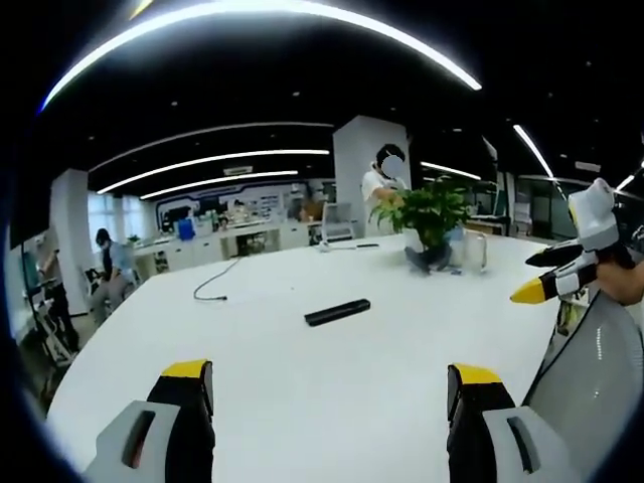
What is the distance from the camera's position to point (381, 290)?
562 mm

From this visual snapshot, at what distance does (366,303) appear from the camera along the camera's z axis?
470 mm

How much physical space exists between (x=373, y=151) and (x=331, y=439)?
3.387 m

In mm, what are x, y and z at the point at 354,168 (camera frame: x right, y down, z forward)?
(333, -1461, 3201)

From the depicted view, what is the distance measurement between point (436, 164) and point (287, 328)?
4.612 metres

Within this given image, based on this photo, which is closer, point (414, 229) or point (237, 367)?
point (237, 367)

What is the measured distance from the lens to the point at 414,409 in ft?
0.651

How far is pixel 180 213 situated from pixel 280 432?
5.572 metres

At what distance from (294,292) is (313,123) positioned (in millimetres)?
3677

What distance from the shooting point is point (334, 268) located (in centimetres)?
79.2

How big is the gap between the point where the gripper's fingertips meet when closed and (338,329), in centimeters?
28.6

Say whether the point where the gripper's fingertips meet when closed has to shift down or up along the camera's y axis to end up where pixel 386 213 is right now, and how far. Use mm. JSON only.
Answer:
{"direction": "up", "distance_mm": 219}

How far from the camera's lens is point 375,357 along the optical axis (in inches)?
12.10

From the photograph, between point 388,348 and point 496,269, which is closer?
point 388,348

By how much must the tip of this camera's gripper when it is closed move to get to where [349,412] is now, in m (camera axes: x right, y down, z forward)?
(0.022, 0.134, 0.086)

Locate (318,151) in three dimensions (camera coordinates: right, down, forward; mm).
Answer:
(-376, -2616, 4689)

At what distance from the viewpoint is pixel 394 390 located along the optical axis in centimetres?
23.4

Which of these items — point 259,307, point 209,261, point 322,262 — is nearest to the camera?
point 259,307

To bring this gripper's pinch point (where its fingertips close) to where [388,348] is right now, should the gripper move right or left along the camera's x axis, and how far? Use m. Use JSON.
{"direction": "right", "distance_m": 0.094}

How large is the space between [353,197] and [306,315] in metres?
3.146

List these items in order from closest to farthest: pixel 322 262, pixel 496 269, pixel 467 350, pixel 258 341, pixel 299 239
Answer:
pixel 467 350 < pixel 258 341 < pixel 496 269 < pixel 322 262 < pixel 299 239

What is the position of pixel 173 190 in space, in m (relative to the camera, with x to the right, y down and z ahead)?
(-4.010, -1.719, 4.011)

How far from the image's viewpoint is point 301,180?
531.7 cm

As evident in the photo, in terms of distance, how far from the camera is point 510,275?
20.92 inches

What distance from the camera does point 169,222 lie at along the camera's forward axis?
3999mm

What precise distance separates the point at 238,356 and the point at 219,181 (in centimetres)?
542.3
